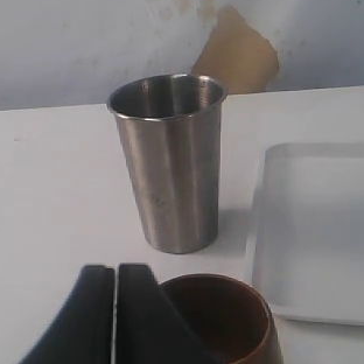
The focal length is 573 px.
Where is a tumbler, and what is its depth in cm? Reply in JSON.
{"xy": [168, 163], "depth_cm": 38.3}
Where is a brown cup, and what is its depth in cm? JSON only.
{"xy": [230, 333], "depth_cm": 29.4}
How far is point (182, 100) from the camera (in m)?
0.446
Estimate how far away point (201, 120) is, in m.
0.370
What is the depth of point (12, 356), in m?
0.362
